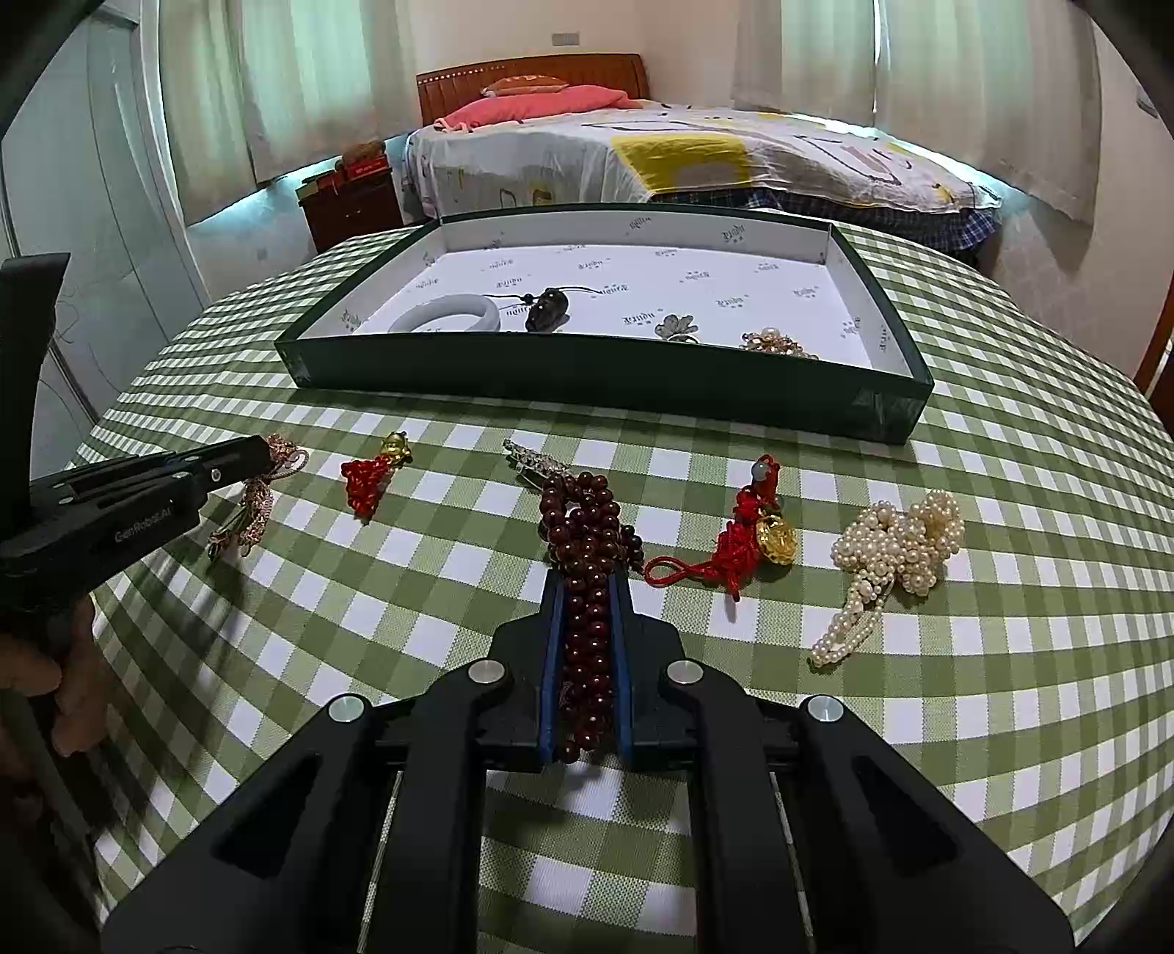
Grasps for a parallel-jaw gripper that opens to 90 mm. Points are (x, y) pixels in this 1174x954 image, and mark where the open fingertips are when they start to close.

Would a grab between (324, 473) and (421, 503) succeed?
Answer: Yes

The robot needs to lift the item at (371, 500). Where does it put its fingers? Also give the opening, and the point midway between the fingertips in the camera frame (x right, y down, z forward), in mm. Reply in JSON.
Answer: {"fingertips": [[341, 476], [401, 491]], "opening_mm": 35, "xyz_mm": [-88, 4, 169]}

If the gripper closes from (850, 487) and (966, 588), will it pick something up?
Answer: Yes

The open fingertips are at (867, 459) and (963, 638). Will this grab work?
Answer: Yes

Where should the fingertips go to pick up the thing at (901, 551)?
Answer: [[817, 491], [986, 600]]

